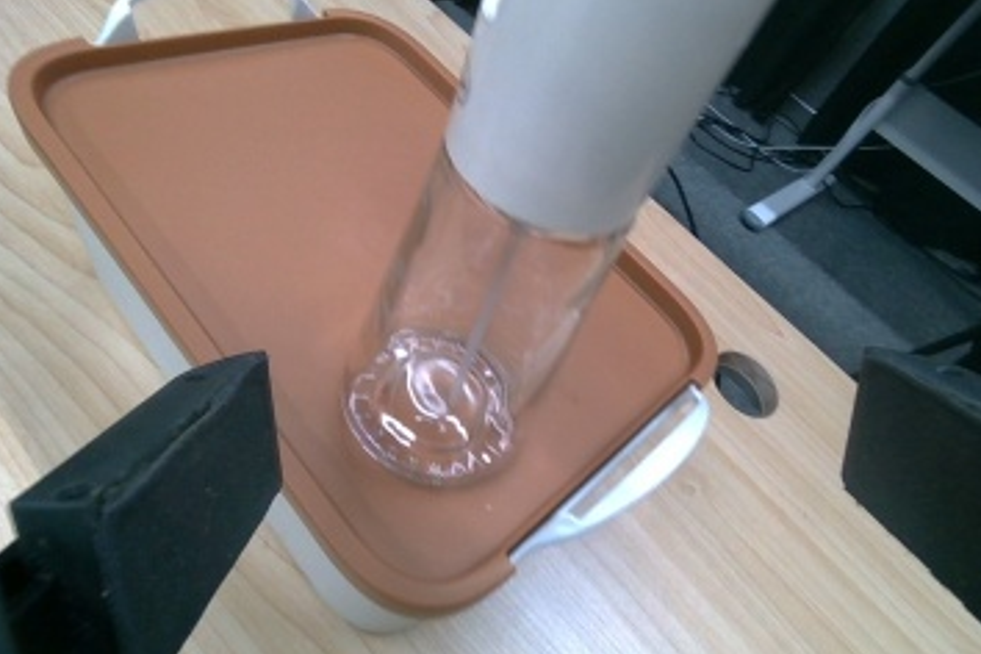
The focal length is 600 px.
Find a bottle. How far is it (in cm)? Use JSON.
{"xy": [597, 70], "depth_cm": 9.4}
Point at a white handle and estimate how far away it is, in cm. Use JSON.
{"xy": [674, 430], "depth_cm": 19.2}
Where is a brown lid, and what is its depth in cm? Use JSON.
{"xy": [236, 145], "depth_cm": 24.1}
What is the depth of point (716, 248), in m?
1.52
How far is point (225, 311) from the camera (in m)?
0.20
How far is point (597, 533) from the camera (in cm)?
29.6
